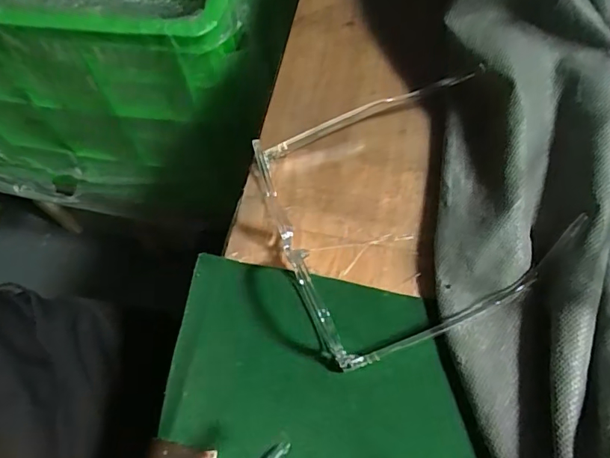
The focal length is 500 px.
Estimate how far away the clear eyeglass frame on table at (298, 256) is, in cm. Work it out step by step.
Opposite edges: (315, 331), (588, 217)
True size ≈ 17.9 cm
Size in the image = sqrt((588 - 315)^2 + (331 - 217)^2) = 296 px
Depth = focal length * true size / size in the image = 500 * 17.9 / 296 = 30.2 cm
